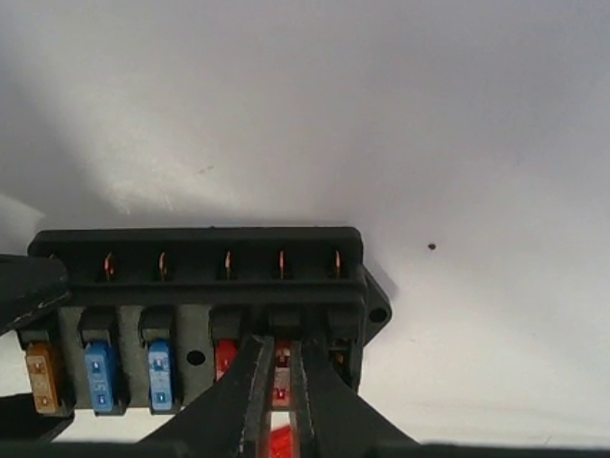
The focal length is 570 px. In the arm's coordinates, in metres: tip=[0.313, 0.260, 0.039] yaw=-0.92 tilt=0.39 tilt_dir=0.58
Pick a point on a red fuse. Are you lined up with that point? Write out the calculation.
Red fuse: at (221, 348)
Where the gripper would land: (269, 347)
Error right in the picture ≈ -0.013 m
Error up in the picture ≈ 0.001 m
Picture right, in the arm's axes = (cos(yaw), sin(yaw)) = (cos(-0.92), sin(-0.92)) = (0.606, -0.796)
Picture up, in the arm's axes = (-sin(yaw), cos(yaw)) = (0.796, 0.606)
Move = error right · picture right + error up · picture up = -0.013 · (0.606, -0.796) + 0.001 · (0.796, 0.606) = (-0.007, 0.011) m
Goal = tip + move = (0.313, 0.260) + (-0.007, 0.011) = (0.306, 0.271) m
Length of the move = √((-0.007)² + 0.011²) = 0.013 m
Lined up (within 0.02 m)? 0.013 < 0.02, so yes
